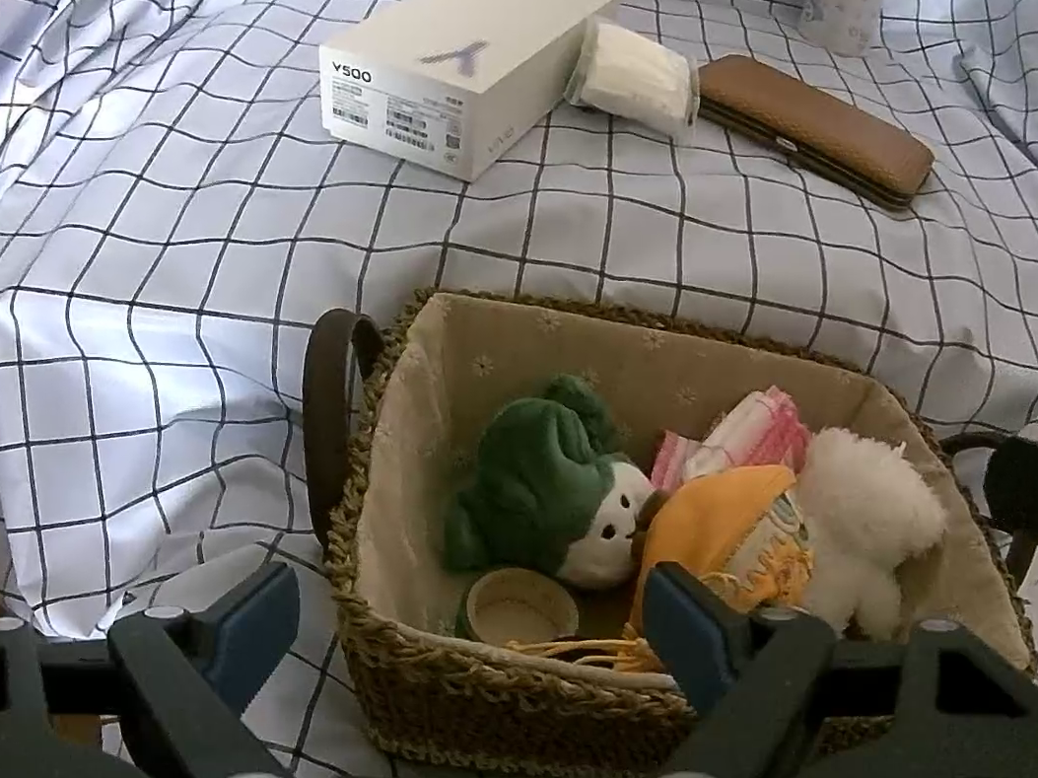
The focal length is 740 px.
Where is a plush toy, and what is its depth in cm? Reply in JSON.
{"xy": [553, 502], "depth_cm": 27.4}
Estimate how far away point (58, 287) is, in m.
0.31
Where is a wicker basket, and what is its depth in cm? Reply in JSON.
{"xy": [438, 698], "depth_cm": 17.4}
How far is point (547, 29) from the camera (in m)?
0.35
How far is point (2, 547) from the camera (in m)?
0.33
